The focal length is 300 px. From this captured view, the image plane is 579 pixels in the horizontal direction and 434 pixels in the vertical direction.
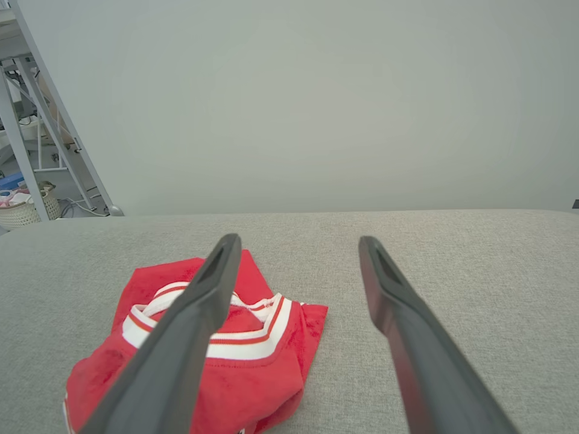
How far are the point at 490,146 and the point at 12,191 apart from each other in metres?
1.986

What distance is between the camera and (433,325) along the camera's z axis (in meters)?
0.072

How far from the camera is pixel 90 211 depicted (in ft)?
4.838

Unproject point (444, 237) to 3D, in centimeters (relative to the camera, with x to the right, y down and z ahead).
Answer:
(20.4, 2.7, 38.7)

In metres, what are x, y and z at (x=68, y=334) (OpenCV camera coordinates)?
(-0.235, 0.125, 0.309)

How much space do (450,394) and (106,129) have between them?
884 millimetres

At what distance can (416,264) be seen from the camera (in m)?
0.344

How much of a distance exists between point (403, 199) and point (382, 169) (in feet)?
0.271

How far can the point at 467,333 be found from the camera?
261 millimetres

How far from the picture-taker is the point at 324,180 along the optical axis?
658 mm

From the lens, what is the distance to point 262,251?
0.395 metres

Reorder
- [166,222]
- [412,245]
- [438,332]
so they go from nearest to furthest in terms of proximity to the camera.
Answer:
1. [438,332]
2. [412,245]
3. [166,222]

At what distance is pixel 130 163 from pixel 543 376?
876 mm

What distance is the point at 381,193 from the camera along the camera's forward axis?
640 mm

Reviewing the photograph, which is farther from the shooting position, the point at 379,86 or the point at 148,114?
the point at 148,114

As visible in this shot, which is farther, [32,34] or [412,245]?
[32,34]

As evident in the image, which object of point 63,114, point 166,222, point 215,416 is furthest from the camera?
point 63,114

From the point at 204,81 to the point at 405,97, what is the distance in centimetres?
39.6

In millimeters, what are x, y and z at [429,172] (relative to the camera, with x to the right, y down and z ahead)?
(279, -90, 590)

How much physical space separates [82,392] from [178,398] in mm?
182

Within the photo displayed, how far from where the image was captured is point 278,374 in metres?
0.204

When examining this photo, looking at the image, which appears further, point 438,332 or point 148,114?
point 148,114

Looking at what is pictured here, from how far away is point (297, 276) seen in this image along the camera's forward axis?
344 millimetres
